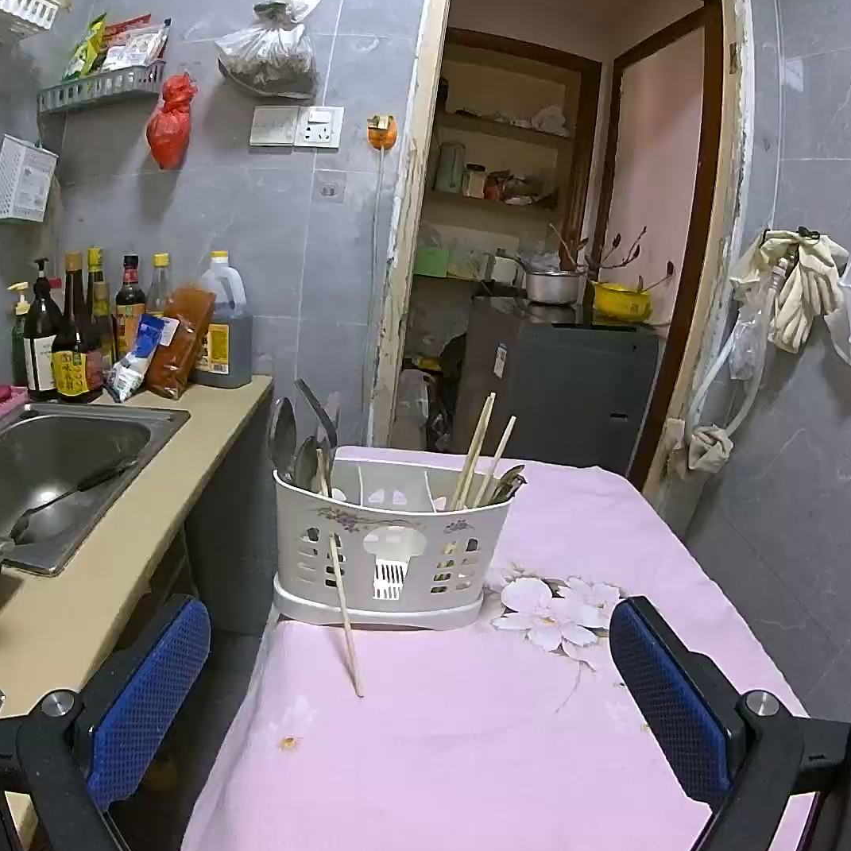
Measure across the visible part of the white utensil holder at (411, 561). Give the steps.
Real size ≈ 17.3 cm
Opposite edges: (278, 539), (494, 548)
Apparent size = √((494 − 278)² + (548 − 539)²) = 216 px
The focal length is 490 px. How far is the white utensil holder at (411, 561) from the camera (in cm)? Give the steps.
Distance = focal length × real size ÷ apparent size = 490 × 17.3 ÷ 216 = 39.2 cm
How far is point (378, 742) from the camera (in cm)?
30.0
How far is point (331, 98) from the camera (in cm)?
72.1
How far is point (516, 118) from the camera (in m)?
1.78
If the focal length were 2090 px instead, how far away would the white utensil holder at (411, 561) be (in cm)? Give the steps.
Distance = focal length × real size ÷ apparent size = 2090 × 17.3 ÷ 216 = 167.4 cm
